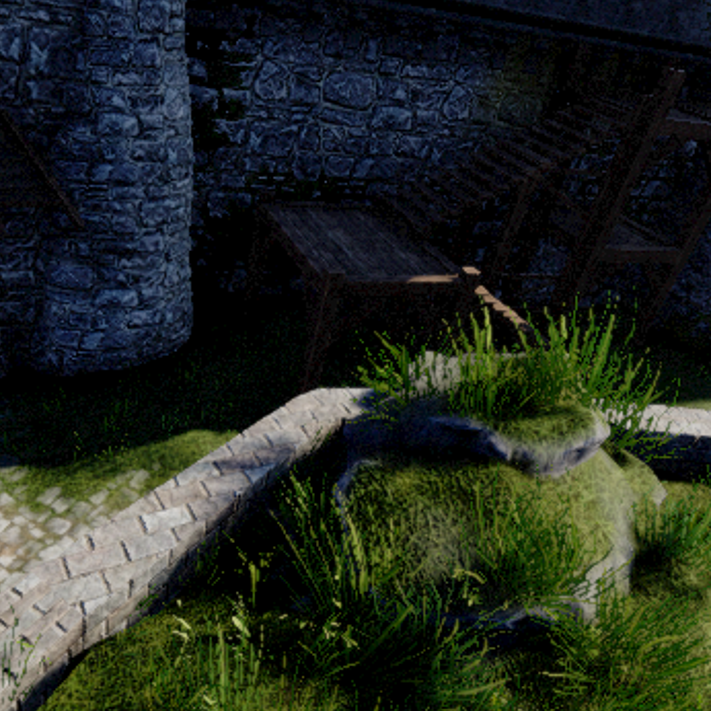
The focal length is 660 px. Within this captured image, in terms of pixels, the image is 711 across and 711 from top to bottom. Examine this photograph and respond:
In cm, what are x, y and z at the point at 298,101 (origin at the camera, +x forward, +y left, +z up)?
(1542, 141, 584)

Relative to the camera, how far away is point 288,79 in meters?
15.0

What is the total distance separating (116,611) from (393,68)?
14799 mm

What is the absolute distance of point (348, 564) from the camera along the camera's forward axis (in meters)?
3.99

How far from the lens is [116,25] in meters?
10.8

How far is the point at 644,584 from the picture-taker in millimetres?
4988

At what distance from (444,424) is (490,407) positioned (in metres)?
0.35

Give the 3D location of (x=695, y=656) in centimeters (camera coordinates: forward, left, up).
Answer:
(450, -218, -197)

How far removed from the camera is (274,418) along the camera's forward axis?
583 cm

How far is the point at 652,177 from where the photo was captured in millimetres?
21554

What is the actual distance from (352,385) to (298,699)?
11.2 metres

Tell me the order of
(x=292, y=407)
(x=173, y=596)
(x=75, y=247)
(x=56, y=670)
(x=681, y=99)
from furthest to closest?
(x=681, y=99)
(x=75, y=247)
(x=292, y=407)
(x=173, y=596)
(x=56, y=670)

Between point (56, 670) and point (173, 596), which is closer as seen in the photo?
point (56, 670)

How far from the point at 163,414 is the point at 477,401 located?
8730mm

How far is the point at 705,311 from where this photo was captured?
20.3 meters

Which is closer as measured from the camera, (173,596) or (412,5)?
(173,596)

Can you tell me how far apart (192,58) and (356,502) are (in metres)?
12.4

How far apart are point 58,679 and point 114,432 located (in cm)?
831

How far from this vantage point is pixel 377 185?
691 inches

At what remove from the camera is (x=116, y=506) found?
419 inches

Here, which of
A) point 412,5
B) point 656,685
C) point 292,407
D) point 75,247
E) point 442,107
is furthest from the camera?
point 442,107

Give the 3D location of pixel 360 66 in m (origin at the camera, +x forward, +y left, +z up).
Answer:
(15.63, -0.01, 6.64)

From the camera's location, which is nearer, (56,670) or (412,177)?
(56,670)
